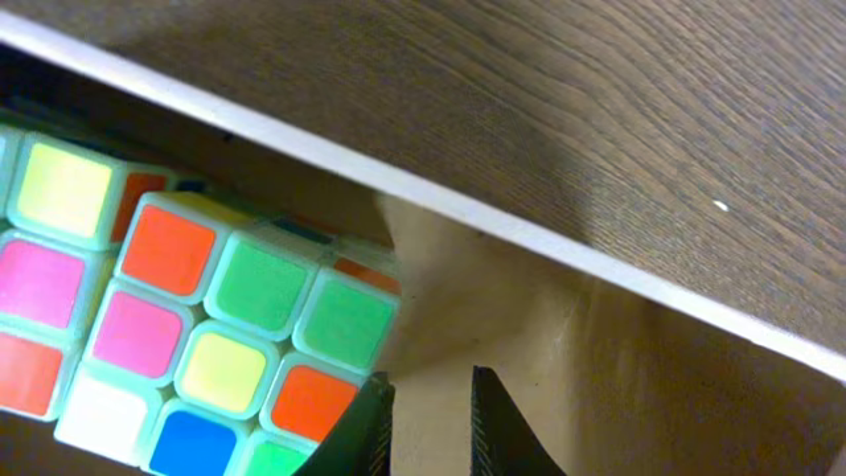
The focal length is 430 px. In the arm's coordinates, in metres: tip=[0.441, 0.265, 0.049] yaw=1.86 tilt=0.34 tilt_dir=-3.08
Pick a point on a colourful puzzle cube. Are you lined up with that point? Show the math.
Colourful puzzle cube: at (77, 189)
Going straight down, the gripper lands at: (405, 312)
Gap right in the image ≈ -0.083 m
Gap up in the image ≈ 0.046 m
Image right, in the arm's axes = (cos(yaw), sin(yaw)) = (cos(1.86), sin(1.86)) = (-0.285, 0.958)
Image up, in the arm's axes = (-sin(yaw), cos(yaw)) = (-0.958, -0.285)
Move = gap right × image right + gap up × image up = -0.083 × (-0.285, 0.958) + 0.046 × (-0.958, -0.285) = (-0.020, -0.093) m
Goal = tip + move = (0.441, 0.265) + (-0.020, -0.093) = (0.421, 0.172) m
Distance to move = √((-0.020)² + (-0.093)²) = 0.095 m
Lined up (within 0.02 m)? 0.095 ≥ 0.02, so no
